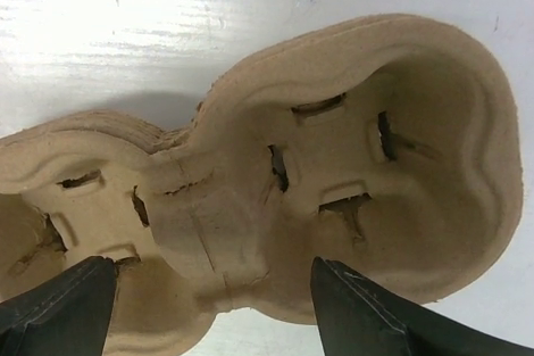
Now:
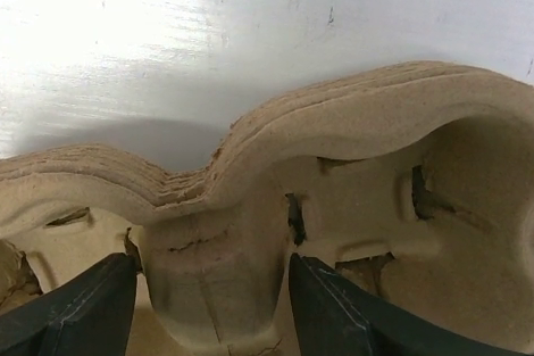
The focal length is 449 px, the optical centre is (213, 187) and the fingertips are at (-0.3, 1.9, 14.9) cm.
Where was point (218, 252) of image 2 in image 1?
[204, 191]
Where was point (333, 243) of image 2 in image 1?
[315, 188]
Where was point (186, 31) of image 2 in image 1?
[189, 17]
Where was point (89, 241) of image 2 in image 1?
[102, 200]
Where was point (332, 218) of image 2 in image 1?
[311, 165]
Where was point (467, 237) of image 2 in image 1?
[426, 169]
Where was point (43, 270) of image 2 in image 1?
[66, 228]
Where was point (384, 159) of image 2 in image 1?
[350, 108]
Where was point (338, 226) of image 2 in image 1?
[317, 172]
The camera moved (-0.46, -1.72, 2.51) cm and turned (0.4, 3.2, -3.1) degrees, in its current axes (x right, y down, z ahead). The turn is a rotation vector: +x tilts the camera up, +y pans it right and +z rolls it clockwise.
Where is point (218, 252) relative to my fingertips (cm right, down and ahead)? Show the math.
Match in image 1: (204, 191)
Lens distortion: small
With the camera's turn undone = (204, 191) rotated by (-0.4, -3.2, 3.1) degrees = (179, 193)
Shift in y = 193 - 252 = -59 px
Pixels from centre = 193 - 187 = 6 px
Depth = (focal length × move down - pixels from centre × move ahead) / shift = (449 × (-1.72) - 6 × 2.51) / (-59) = (-772.28 - 15.06) / (-59) = -787.34 / (-59) = 13.3 cm
Right of the camera = (x - centre x) × depth / focal length = (218 - 213) × 13.3 / 449 = 0.1 cm
Down from the camera = (y - centre y) × depth / focal length = (252 - 187) × 13.3 / 449 = 1.9 cm
From the fingertips = (right, down, depth) - fingertips = (0.1, 1.9, 13.3) - (-0.3, 1.9, 14.9) = (0.4, 0.0, -1.6) cm
Between the fingers? maybe
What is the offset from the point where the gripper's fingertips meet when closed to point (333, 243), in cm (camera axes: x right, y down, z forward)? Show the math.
Match in image 1: (315, 188)
Lens distortion: small
With the camera's turn undone = (315, 188) rotated by (-0.4, -3.2, 3.1) degrees = (289, 196)
Shift in y = 196 - 243 = -47 px
Pixels from centre = 196 - 187 = 9 px
Depth = (focal length × move down - pixels from centre × move ahead) / shift = (449 × (-1.72) - 9 × 2.51) / (-47) = (-772.28 - 22.59) / (-47) = -794.87 / (-47) = 16.9 cm
Right of the camera = (x - centre x) × depth / focal length = (333 - 213) × 16.9 / 449 = 4.5 cm
Down from the camera = (y - centre y) × depth / focal length = (243 - 187) × 16.9 / 449 = 2.1 cm
From the fingertips = (right, down, depth) - fingertips = (4.5, 2.1, 16.9) - (-0.3, 1.9, 14.9) = (4.8, 0.2, 2.0) cm
Between the fingers? maybe
